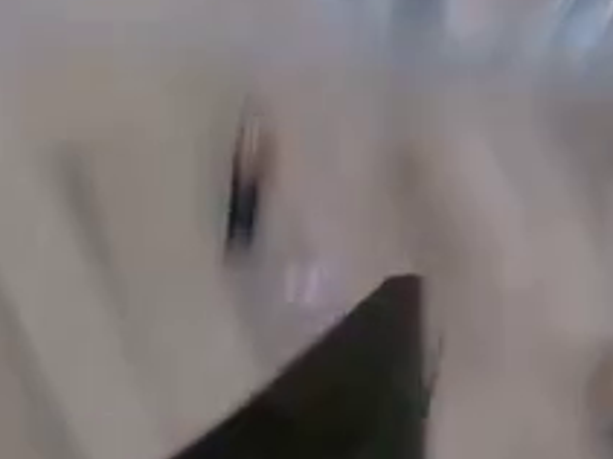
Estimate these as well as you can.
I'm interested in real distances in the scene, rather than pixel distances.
Measured point to point, pixel (239, 169) and pixel (536, 201) are 11 centimetres apart.
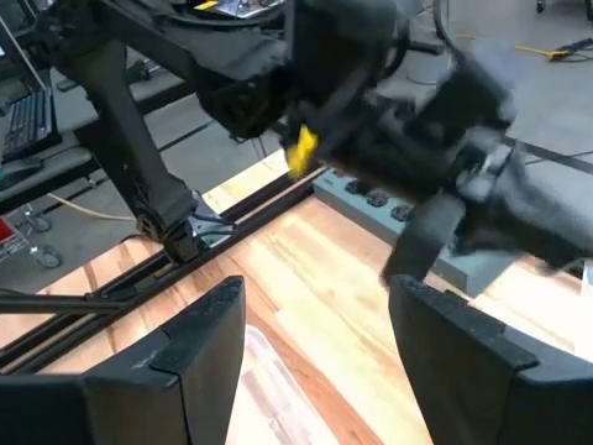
Measured point to point, pixel (269, 150) and pixel (252, 239) are 200 centimetres apart.
